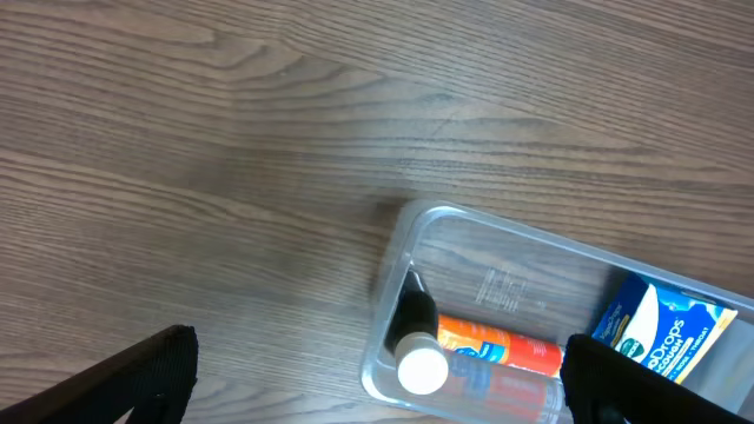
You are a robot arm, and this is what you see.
From the fingertips, the distance to the bottle comes to 134 millimeters.
The approach depth from the fingertips to the tube is about 164 millimeters.
The up/down move of the end effector in its own frame that lines it up with the tube is 168 millimeters down.
The left-right offset of the tube with respect to the end effector is 97 millimeters to the right.
